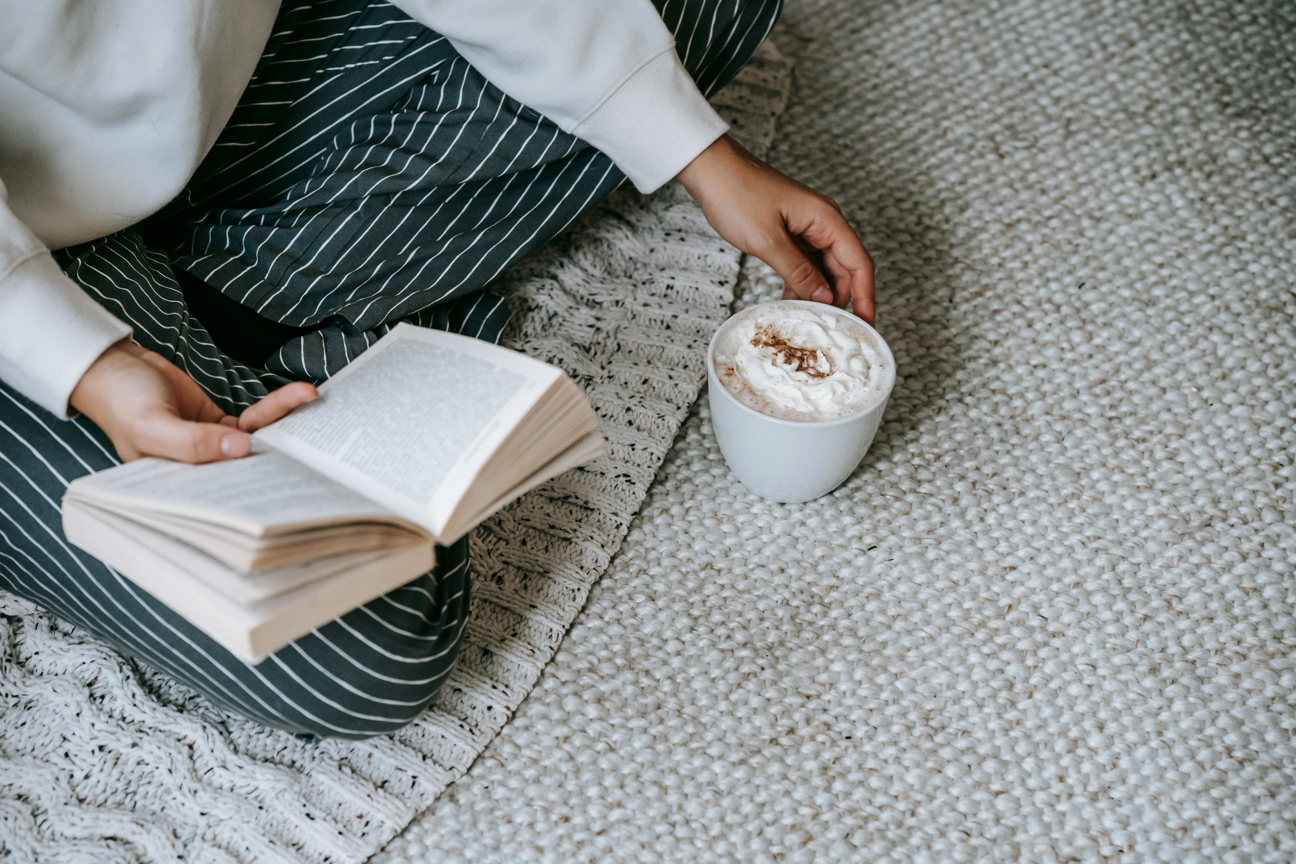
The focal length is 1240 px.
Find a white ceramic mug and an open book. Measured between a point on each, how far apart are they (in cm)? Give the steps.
White ceramic mug: at (789, 440), depth ≈ 67.7 cm
Open book: at (336, 487), depth ≈ 56.0 cm
Difference in the image plane ≈ 21.9 cm
Depth difference = 67.7 − 56.0 = 11.7 cm
Total distance = √(difference in the image plane² + depth difference²) = √(21.9² + 11.7²) = 24.8 cm
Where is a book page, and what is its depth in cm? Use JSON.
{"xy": [228, 492], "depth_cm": 53.5}
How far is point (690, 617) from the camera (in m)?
0.717
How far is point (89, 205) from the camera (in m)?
0.672
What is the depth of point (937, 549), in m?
0.743
